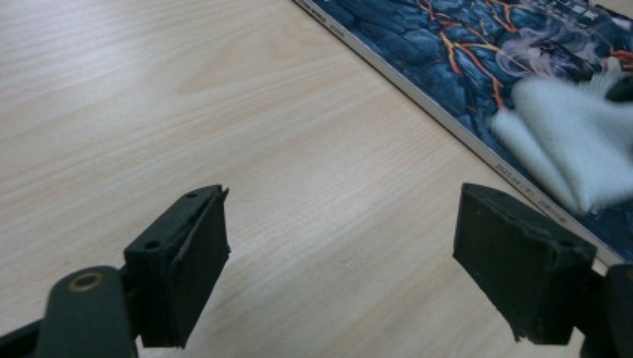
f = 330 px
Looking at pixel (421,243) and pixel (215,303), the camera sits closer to pixel (215,303).
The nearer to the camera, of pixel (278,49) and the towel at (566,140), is the towel at (566,140).
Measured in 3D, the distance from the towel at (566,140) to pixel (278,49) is 15 cm.
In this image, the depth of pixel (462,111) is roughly 17 cm.
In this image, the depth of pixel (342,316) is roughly 12 cm.
